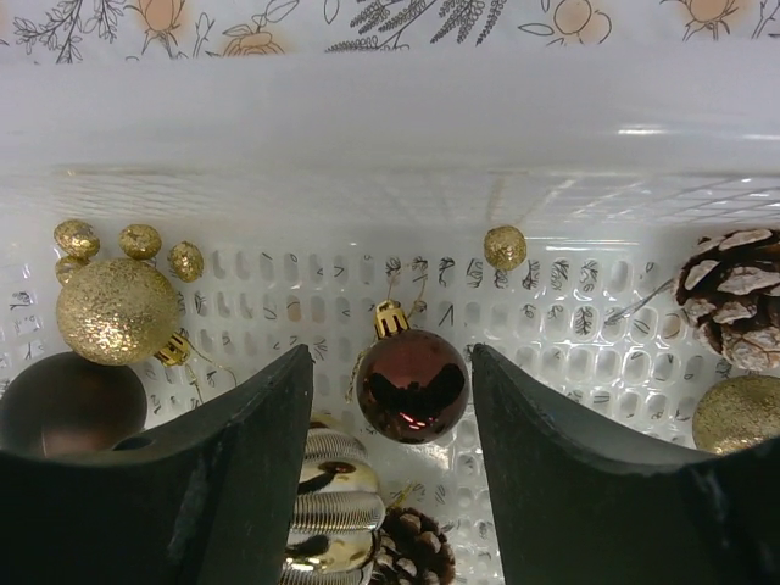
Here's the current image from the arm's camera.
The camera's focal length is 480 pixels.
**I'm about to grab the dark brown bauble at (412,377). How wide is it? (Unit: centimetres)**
Probably around 3.6 centimetres.

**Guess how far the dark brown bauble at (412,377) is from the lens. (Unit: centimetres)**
14.6 centimetres.

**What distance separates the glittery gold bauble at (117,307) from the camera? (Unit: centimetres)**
15.6 centimetres.

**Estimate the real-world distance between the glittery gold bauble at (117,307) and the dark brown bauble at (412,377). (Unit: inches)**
About 3.9 inches apart.

